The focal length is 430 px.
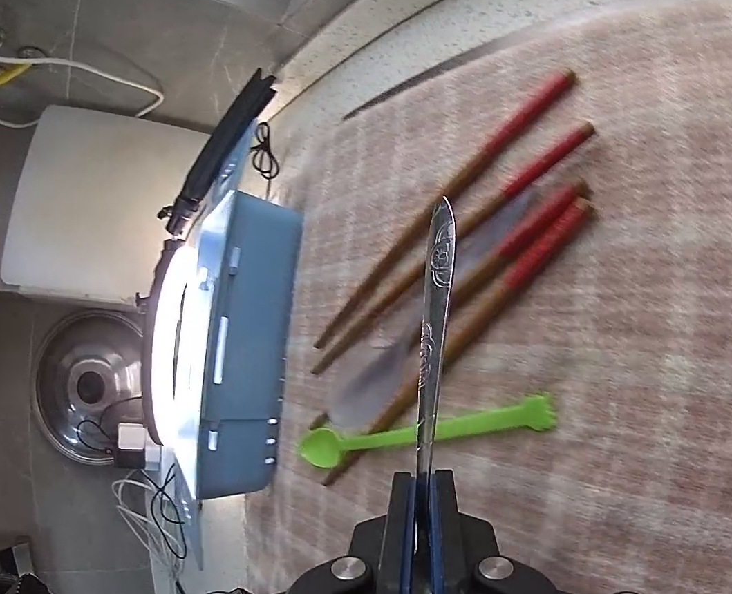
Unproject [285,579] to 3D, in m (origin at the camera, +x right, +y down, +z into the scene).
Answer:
(-0.074, 0.224, 0.289)

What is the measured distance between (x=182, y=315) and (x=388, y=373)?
0.32 metres

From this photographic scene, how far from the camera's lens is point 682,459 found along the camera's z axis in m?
0.10

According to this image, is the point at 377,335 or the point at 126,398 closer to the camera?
the point at 377,335

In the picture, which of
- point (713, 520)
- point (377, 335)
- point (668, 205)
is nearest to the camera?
point (713, 520)

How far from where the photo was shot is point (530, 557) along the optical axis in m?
0.14

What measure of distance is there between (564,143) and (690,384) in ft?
0.33

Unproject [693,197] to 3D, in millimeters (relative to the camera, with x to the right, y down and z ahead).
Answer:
(109, -40, 113)

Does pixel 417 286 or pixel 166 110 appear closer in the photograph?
pixel 417 286

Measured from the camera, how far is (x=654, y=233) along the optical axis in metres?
0.12

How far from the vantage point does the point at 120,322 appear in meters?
0.77

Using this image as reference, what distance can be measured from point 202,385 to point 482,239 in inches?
9.08

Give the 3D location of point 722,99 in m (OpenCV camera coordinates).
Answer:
(0.123, -0.082, 0.103)

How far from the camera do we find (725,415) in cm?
9.2

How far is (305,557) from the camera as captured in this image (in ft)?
0.87

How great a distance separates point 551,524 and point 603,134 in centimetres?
15.7

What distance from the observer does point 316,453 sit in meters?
0.26

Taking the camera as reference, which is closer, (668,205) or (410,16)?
(668,205)

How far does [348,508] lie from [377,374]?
86 mm

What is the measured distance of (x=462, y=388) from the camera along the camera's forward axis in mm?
182

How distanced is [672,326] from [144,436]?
0.84m

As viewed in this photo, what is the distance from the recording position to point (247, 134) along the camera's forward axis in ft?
1.13

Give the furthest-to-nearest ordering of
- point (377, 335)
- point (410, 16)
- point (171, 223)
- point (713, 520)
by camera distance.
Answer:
point (171, 223), point (410, 16), point (377, 335), point (713, 520)
